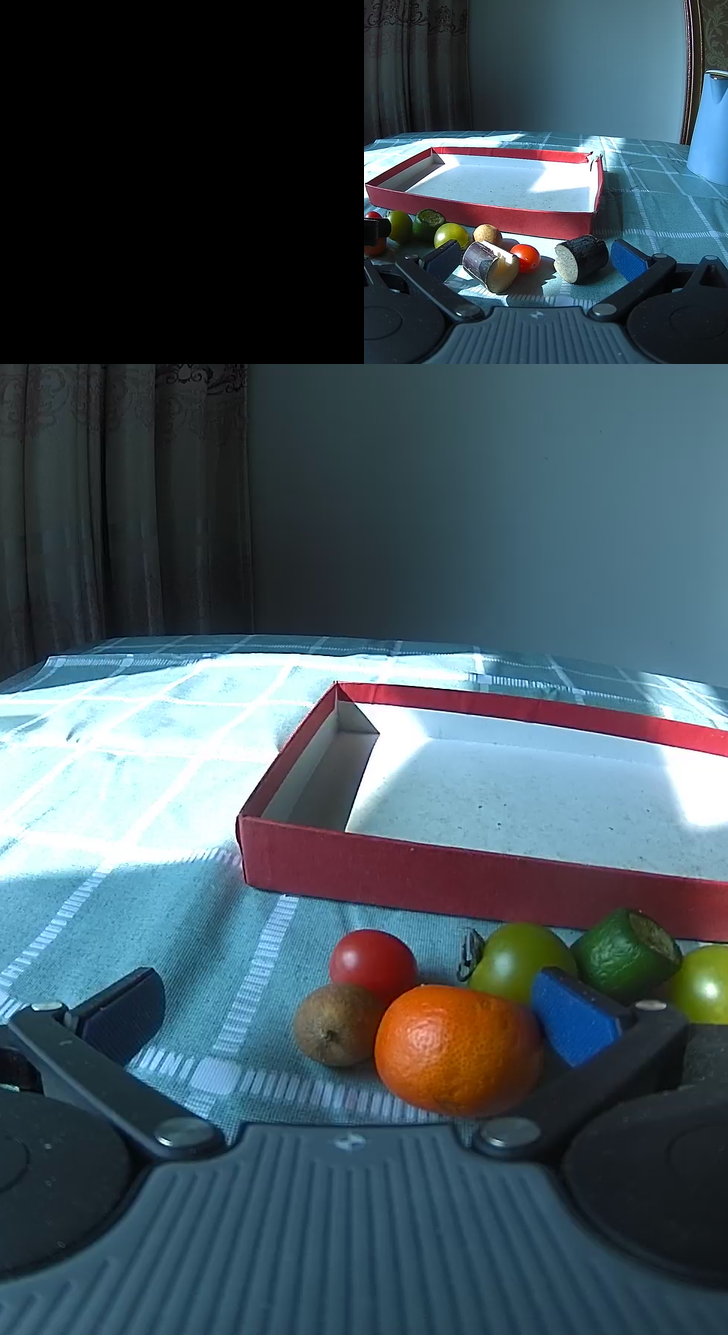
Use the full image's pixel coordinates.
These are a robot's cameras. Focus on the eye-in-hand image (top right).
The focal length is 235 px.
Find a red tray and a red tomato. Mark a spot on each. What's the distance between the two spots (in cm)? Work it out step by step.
Red tray: at (483, 210), depth ≈ 23.4 cm
Red tomato: at (527, 256), depth ≈ 18.7 cm
Offset in the image plane ≈ 5.7 cm
Depth offset = 23.4 - 18.7 = 4.7 cm
Straight-line distance = √(offset in the image plane² + depth offset²) = √(5.7² + 4.7²) = 7.4 cm
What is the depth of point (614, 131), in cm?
110.3
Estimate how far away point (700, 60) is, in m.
0.691
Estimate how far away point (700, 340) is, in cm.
3.6
